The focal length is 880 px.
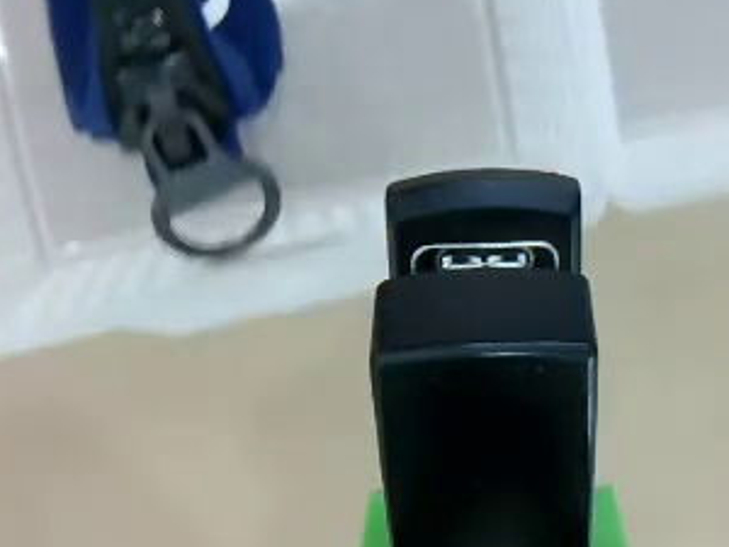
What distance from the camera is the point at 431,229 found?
0.422 ft

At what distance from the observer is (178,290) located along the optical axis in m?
0.269

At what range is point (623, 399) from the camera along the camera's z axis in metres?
0.362

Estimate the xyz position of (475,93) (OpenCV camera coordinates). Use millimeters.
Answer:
(41, -69, 329)

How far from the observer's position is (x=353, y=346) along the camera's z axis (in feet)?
1.149

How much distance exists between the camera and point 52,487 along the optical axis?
35.6 centimetres

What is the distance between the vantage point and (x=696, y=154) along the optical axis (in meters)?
0.291

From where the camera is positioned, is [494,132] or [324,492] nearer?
[494,132]

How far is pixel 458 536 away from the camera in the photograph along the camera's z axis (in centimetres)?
10.7

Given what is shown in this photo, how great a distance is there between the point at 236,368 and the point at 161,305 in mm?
89

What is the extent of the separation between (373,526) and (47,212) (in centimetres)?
24.0

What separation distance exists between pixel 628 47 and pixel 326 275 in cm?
15.6

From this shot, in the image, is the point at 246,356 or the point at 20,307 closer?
the point at 20,307

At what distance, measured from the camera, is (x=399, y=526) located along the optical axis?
4.25 inches

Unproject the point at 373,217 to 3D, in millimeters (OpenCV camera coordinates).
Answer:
(3, -19, 293)

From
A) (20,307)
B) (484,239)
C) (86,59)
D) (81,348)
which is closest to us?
(484,239)

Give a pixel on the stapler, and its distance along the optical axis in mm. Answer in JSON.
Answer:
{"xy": [487, 472], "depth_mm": 103}

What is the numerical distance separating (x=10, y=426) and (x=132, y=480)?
0.186 feet
